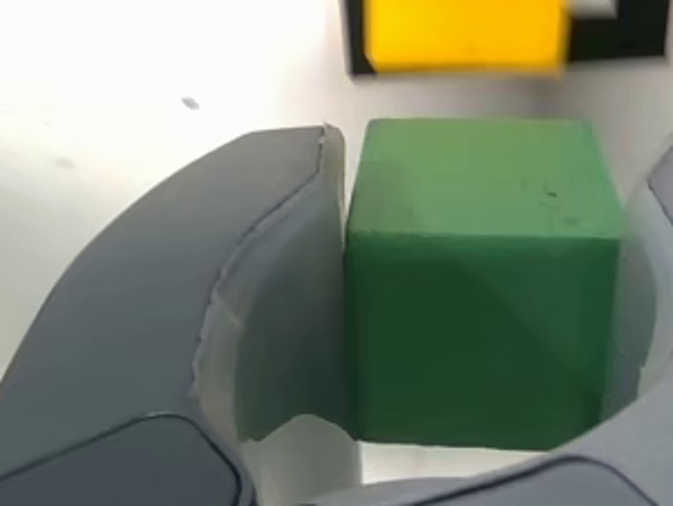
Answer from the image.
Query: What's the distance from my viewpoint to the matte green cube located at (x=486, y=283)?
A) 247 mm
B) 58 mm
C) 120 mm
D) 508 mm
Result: C) 120 mm
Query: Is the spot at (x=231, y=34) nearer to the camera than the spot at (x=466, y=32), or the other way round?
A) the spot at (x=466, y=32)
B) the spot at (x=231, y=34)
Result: A) the spot at (x=466, y=32)
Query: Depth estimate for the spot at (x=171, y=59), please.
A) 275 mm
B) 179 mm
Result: A) 275 mm
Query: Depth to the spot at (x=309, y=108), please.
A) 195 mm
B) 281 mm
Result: B) 281 mm
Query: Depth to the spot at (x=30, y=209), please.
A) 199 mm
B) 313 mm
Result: B) 313 mm
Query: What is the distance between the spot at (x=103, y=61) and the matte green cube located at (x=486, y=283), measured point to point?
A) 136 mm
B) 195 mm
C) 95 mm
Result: B) 195 mm
